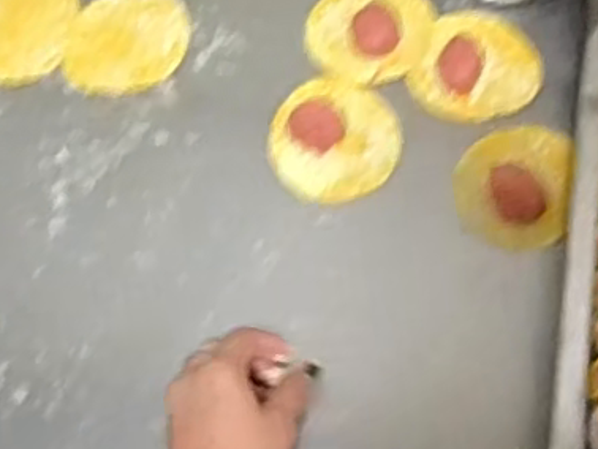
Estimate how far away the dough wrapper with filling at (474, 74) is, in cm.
64.9
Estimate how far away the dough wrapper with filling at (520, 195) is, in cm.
61.8
